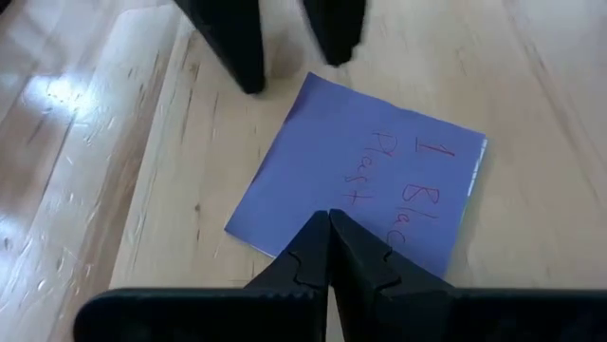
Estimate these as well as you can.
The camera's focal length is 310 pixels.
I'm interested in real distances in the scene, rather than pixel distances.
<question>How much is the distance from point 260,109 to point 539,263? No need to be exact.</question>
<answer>About 5 in apart.</answer>
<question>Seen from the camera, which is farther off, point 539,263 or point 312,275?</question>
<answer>Point 539,263 is further away.</answer>
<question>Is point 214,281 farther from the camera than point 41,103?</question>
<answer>No.</answer>
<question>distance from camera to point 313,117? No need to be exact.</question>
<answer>5 in from the camera.</answer>
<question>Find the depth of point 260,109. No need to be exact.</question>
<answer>Close to 6 in.</answer>
